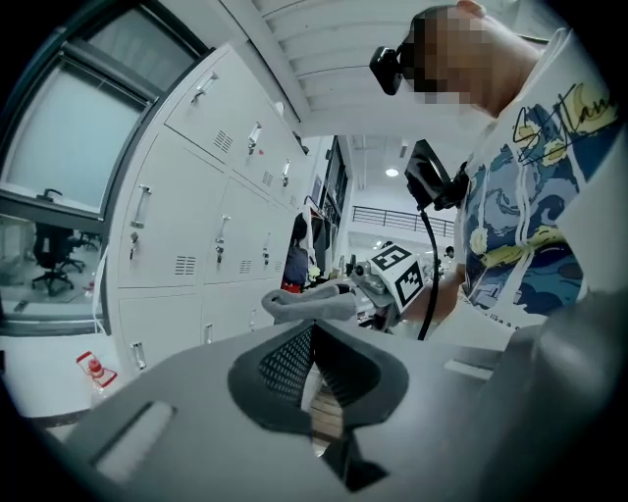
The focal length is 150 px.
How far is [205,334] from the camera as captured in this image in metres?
0.463

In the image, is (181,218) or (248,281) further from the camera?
(248,281)

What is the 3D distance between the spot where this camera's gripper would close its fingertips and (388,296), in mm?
129

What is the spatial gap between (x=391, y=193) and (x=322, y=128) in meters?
5.084

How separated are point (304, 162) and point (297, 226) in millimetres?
693

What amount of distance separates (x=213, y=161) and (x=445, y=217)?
7114 millimetres

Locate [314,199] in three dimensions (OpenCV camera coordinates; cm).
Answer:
(-1.1, -81.5, 229.6)

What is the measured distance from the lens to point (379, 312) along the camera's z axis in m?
0.197

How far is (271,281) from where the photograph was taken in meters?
0.866

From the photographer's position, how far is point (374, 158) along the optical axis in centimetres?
449.4

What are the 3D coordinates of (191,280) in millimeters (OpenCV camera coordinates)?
(-410, 102, 405)

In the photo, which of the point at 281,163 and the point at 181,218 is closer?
the point at 181,218

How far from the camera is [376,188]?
18.496ft

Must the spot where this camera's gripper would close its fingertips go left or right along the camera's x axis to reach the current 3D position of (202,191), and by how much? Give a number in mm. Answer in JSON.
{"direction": "left", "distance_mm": 367}

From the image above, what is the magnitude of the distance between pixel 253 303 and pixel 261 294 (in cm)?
7.2

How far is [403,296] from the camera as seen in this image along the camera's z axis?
188 millimetres

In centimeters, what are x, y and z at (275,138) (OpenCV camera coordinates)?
(-20.2, -56.6, 63.4)

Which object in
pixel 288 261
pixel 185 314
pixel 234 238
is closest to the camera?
pixel 185 314

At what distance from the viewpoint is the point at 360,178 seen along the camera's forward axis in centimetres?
546.6

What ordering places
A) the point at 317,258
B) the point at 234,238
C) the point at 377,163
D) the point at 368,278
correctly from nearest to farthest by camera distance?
the point at 368,278 < the point at 234,238 < the point at 317,258 < the point at 377,163

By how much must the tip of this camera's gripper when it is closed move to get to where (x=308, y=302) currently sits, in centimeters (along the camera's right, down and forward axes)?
(-1.6, 1.0, 6.5)

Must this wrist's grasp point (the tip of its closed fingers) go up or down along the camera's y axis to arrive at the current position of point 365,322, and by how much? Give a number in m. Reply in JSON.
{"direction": "down", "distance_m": 0.051}

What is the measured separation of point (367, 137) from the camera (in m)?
3.762

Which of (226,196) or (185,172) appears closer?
(185,172)

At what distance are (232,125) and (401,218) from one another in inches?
249.07

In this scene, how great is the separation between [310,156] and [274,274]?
1.848 meters

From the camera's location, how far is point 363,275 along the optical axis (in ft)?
0.760
